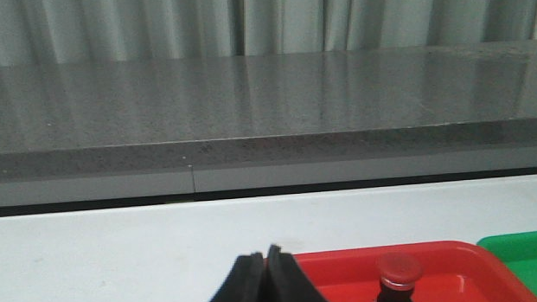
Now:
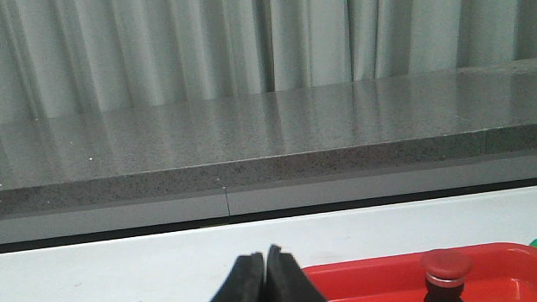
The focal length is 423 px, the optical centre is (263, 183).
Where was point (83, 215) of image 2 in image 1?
[41, 186]
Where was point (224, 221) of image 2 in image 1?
[188, 198]
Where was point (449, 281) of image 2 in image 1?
[401, 285]
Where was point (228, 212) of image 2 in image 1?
[193, 189]
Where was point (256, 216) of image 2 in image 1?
[220, 195]
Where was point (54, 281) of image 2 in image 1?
[11, 256]
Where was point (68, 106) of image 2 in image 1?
[22, 55]
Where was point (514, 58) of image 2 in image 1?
[481, 39]
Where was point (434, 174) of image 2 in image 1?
[395, 163]
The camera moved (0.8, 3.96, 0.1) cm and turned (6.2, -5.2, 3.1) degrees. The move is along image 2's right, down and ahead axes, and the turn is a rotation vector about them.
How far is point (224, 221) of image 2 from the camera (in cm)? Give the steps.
Same point in image 1: (188, 198)
Lens distortion: small
With the camera's turn undone = (188, 198) rotated by (-6.2, 5.2, -3.1) degrees = (229, 247)
Disparity in y = 247 - 221 = 26 px
Pixels from centre = 247 - 183 = 64 px
Depth = (focal length * move down - pixels from centre * move ahead) / disparity = (423 * 3.96 - 64 * 0.1) / 26 = (1675.08 - 6.4) / 26 = 1668.68 / 26 = 64.2 cm
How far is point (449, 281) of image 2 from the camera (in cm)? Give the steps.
Same point in image 1: (401, 285)
Lens distortion: small
With the camera's turn undone = (401, 285) rotated by (-6.2, 5.2, -3.1) degrees = (457, 330)
Disparity in y = 330 - 281 = 49 px
Pixels from centre = 330 - 183 = 147 px
Depth = (focal length * move down - pixels from centre * move ahead) / disparity = (423 * 3.96 - 147 * 0.1) / 49 = (1675.08 - 14.7) / 49 = 1660.38 / 49 = 33.9 cm
